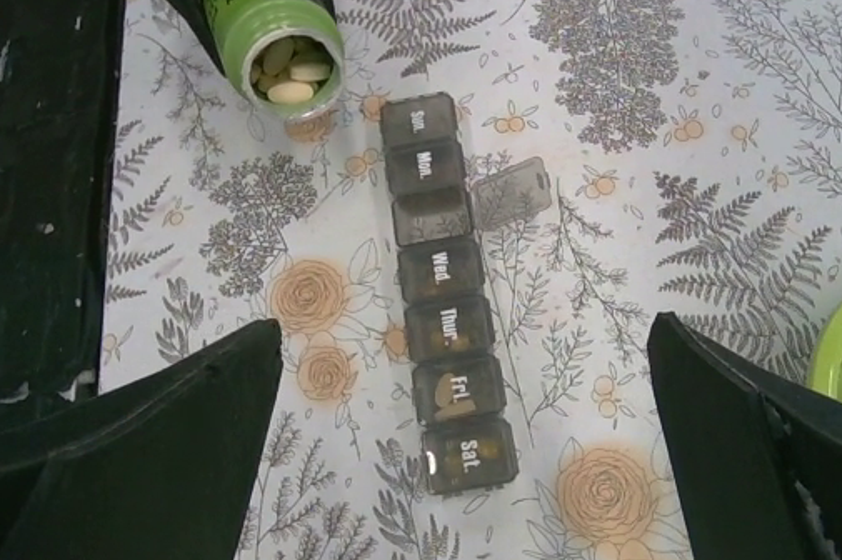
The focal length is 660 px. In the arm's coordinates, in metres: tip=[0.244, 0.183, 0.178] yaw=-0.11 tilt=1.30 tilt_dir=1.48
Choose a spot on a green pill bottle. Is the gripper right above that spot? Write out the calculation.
Green pill bottle: at (260, 2)
Where the gripper would land: (488, 435)
Error right in the picture ≈ -0.082 m
Error up in the picture ≈ 0.147 m
Picture right, in the arm's axes = (cos(yaw), sin(yaw)) = (cos(-0.11), sin(-0.11)) = (0.994, -0.110)
Picture up, in the arm's axes = (-sin(yaw), cos(yaw)) = (0.110, 0.994)
Move = error right × picture right + error up × picture up = -0.082 × (0.994, -0.110) + 0.147 × (0.110, 0.994) = (-0.065, 0.155) m
Goal = tip + move = (0.244, 0.183) + (-0.065, 0.155) = (0.179, 0.338) m
Length of the move = √((-0.065)² + 0.155²) = 0.168 m
Lined up (within 0.02 m)? 0.168 ≥ 0.02, so no
